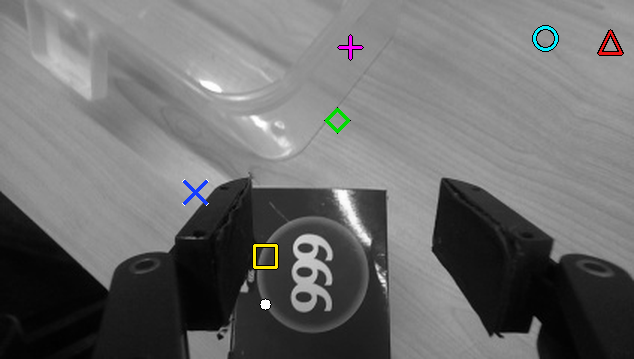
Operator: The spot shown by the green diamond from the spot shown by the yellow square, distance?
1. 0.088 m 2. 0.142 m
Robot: 2
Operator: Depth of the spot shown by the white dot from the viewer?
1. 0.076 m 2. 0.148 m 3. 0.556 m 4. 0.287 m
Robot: 2
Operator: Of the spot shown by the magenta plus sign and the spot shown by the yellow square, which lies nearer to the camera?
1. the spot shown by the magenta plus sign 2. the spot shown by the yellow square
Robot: 2
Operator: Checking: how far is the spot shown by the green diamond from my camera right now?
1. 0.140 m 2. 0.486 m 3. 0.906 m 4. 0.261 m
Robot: 4
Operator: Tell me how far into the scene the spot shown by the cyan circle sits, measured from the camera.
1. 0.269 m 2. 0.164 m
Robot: 1
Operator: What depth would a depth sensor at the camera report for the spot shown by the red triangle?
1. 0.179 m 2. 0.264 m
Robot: 2
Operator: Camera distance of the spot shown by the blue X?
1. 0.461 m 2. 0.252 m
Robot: 2
